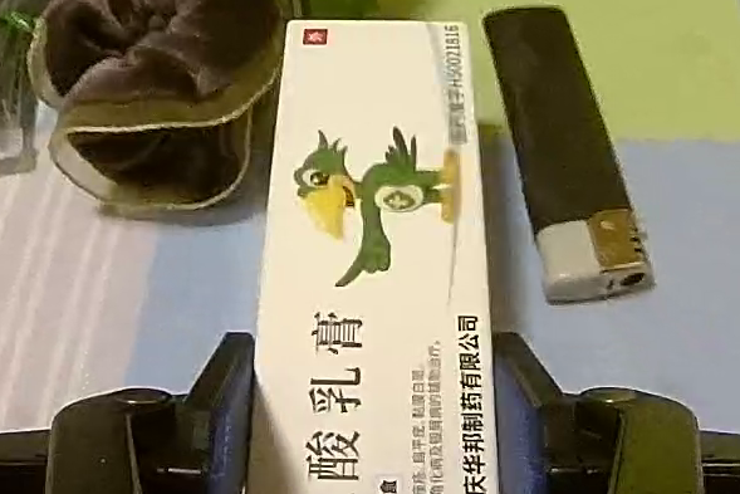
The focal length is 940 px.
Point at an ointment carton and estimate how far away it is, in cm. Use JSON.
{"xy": [375, 279], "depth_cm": 14.4}
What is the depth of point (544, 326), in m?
0.19
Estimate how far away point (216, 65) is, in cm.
19.3
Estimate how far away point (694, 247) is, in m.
0.20
